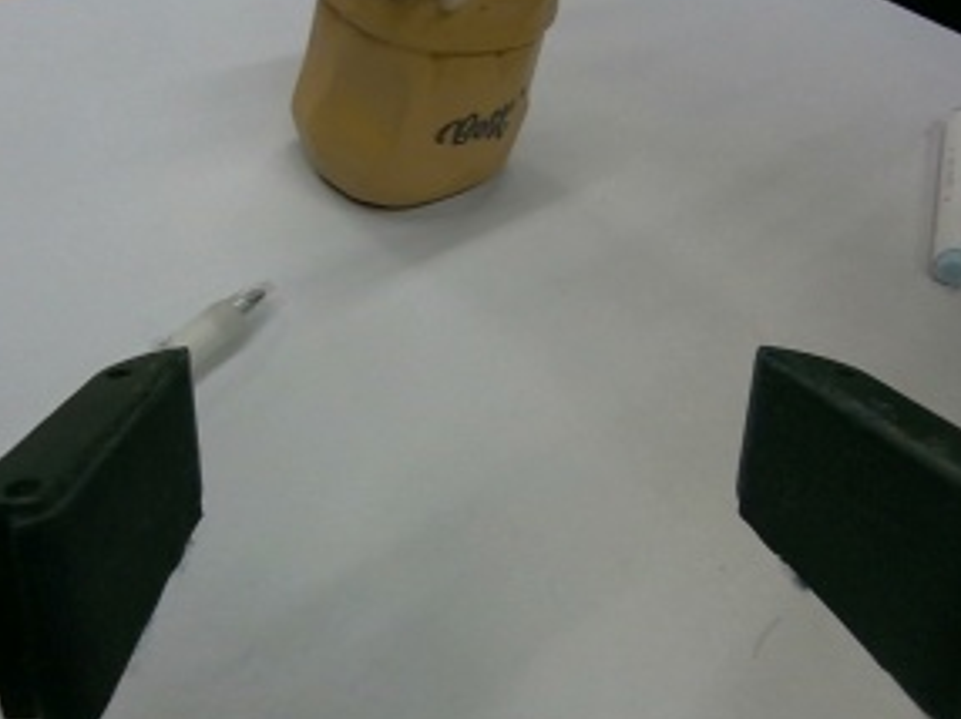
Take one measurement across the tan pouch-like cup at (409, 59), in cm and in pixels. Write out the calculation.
Real size ≈ 7.5 cm
Edge pixels: (309, 39), (530, 84)
Apparent size = √((530 - 309)² + (84 - 39)²) = 226 px
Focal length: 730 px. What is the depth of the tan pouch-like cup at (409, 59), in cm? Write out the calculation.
Depth = focal length × real size / apparent size = 730 × 7.5 / 226 = 24.2 cm
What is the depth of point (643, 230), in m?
0.274
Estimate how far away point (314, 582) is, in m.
0.164
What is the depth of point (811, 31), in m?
0.438
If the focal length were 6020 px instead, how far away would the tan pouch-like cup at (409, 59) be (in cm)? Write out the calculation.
Depth = focal length × real size / apparent size = 6020 × 7.5 / 226 = 199.8 cm
